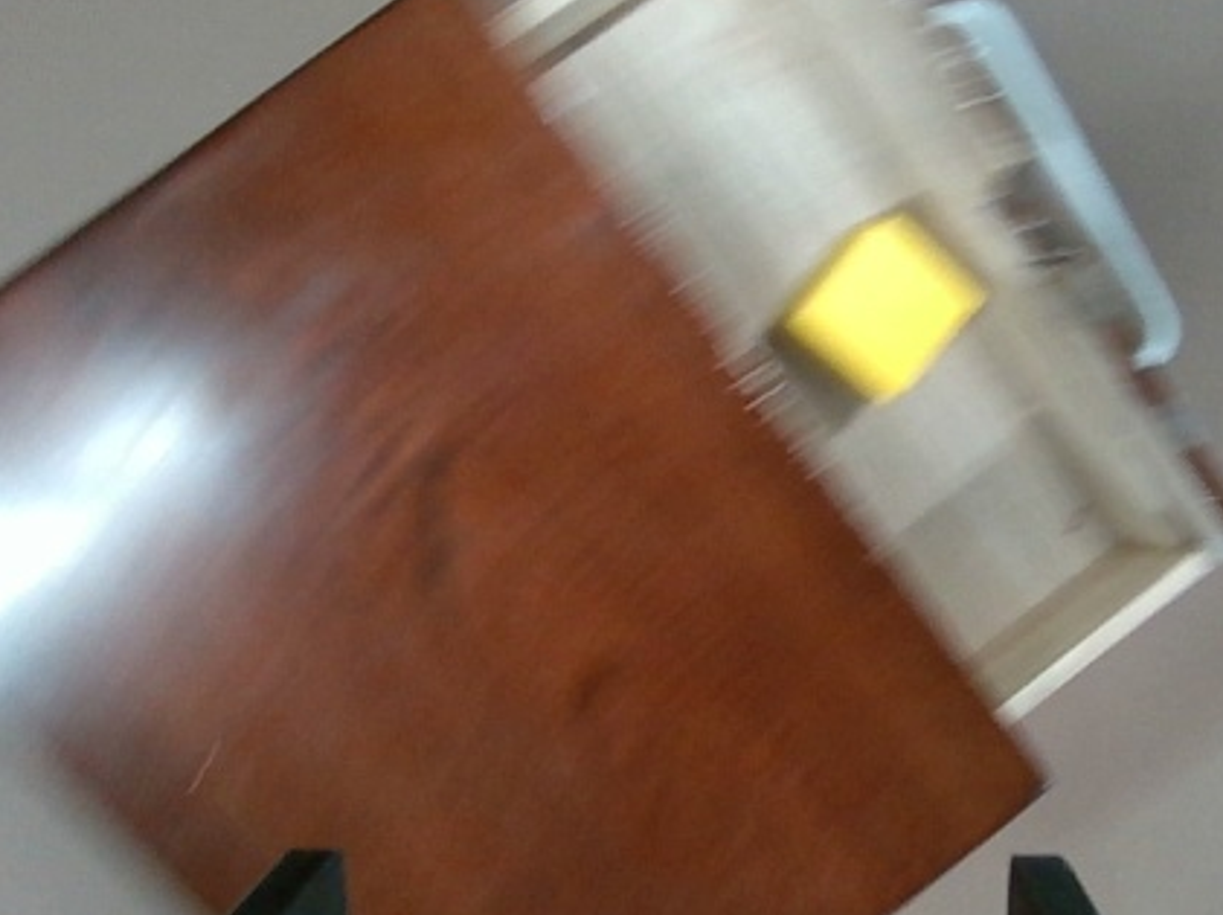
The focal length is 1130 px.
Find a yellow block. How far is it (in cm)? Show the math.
Position in the image: (890, 300)
Edge pixels: (829, 260), (940, 353)
Size in pixels = √((940 - 829)² + (353 - 260)²) = 145 px
Actual size ≈ 5.6 cm
Distance = focal length · actual size / size in pixels = 1130 · 5.6 / 145 = 43.6 cm
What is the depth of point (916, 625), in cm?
38.7
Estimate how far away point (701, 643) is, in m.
0.376
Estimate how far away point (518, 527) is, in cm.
36.0
